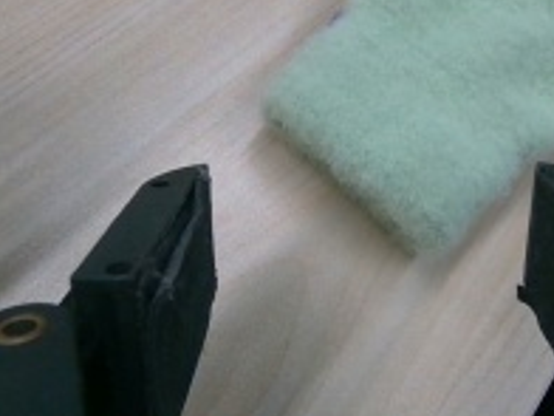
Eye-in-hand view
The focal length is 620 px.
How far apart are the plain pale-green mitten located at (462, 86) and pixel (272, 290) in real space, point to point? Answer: approximately 0.068 meters
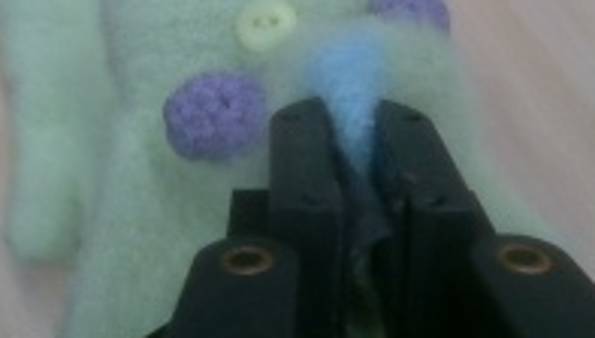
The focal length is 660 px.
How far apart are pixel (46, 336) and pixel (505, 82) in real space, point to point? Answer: approximately 0.152 meters
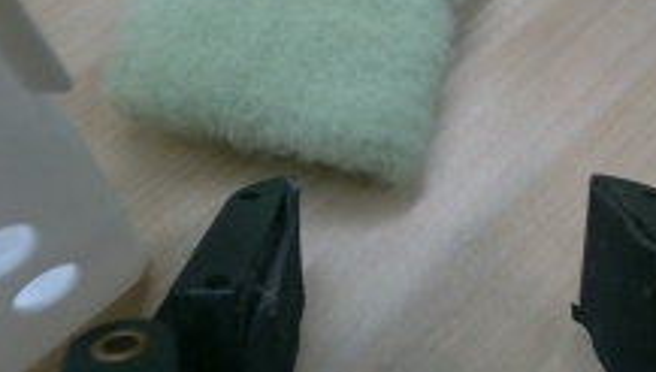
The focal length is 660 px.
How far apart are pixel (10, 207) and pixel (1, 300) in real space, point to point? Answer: approximately 0.019 meters
